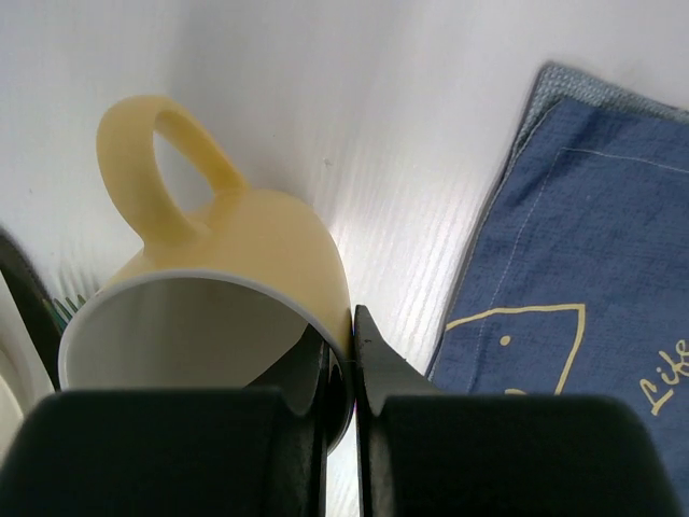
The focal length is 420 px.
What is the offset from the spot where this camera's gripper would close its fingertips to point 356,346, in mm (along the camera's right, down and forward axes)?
(4, 4, -43)

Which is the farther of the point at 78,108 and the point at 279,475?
the point at 78,108

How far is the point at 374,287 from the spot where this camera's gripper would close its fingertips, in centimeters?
8.7

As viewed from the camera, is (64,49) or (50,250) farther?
(50,250)

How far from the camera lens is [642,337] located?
0.847ft

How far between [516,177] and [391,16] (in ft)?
0.314

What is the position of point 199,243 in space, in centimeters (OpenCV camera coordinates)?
(-3.9, -0.5, 11.0)

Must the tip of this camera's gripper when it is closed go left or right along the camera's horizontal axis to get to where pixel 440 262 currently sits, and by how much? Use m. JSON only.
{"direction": "right", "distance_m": 0.053}

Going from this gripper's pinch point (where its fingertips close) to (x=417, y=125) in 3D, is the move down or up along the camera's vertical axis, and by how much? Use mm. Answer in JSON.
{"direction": "up", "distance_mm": 83}

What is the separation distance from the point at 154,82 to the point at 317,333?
14.5 cm

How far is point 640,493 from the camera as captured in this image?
0.029 metres

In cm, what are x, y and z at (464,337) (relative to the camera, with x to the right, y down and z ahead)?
(6.9, 4.5, 24.8)

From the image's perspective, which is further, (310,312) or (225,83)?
(225,83)

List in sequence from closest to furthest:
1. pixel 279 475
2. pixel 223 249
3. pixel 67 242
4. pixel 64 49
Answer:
pixel 279 475 → pixel 223 249 → pixel 64 49 → pixel 67 242

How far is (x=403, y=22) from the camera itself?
182 mm

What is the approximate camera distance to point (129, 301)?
0.135m

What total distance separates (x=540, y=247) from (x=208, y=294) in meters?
0.172

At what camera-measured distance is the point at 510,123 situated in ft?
0.665

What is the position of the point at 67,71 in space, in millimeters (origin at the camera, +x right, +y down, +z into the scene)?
(-123, -83, 182)

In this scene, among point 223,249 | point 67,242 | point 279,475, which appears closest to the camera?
point 279,475

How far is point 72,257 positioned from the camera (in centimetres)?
21.7

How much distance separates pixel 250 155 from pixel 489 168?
11.8cm

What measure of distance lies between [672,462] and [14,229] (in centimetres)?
44.6

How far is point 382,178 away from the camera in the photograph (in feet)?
0.688

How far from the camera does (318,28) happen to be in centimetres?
18.1

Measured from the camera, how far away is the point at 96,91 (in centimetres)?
18.6

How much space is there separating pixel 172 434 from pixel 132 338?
0.398ft
